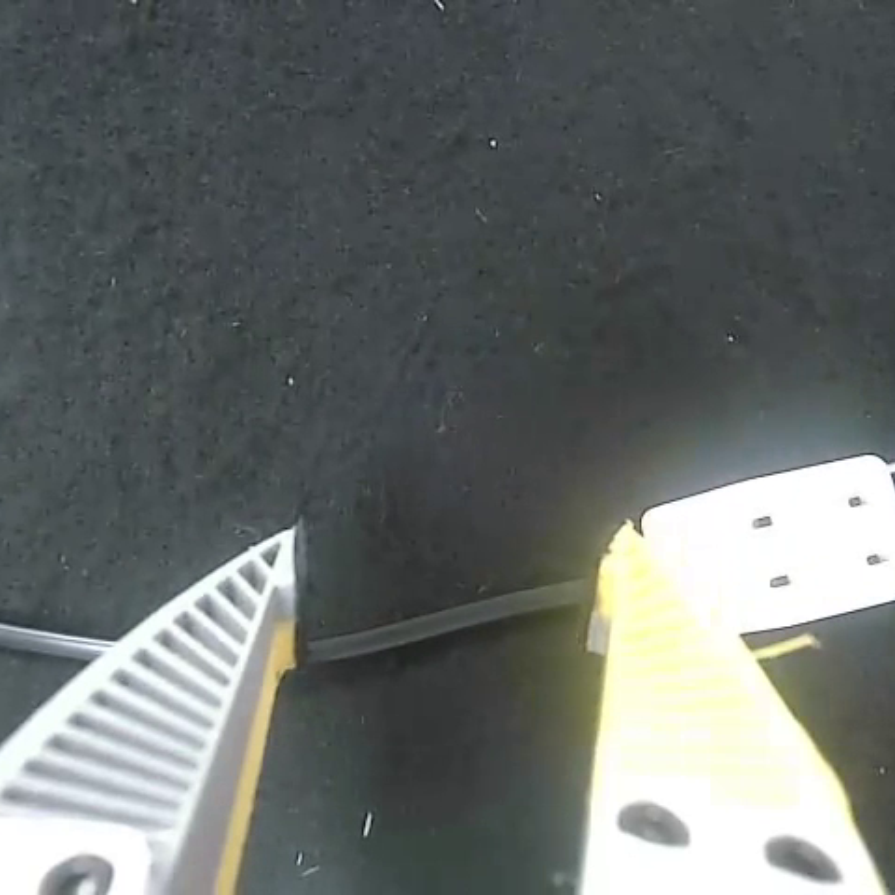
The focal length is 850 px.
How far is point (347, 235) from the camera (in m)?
0.20
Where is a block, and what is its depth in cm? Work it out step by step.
Pixel: (785, 541)
Endpoints: (764, 476), (801, 624)
Apparent span = √((801 - 764)² + (624 - 476)²) = 153 px
Physical span ≈ 3.0 cm
Depth = focal length × physical span / apparent span = 850 × 3.0 / 153 = 16.7 cm
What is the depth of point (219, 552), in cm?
17.0
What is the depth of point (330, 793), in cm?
16.0
